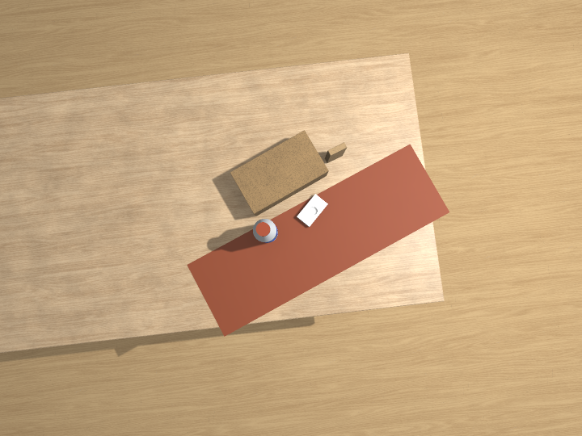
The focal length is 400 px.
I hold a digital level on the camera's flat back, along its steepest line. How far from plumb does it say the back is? 85°
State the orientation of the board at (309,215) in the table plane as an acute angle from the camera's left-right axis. 51°
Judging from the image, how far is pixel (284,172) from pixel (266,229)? 7 inches
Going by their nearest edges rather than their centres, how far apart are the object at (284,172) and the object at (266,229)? 1 inch
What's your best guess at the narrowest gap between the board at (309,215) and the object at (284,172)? 1 inch
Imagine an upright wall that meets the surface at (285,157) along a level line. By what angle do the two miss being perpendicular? 0°
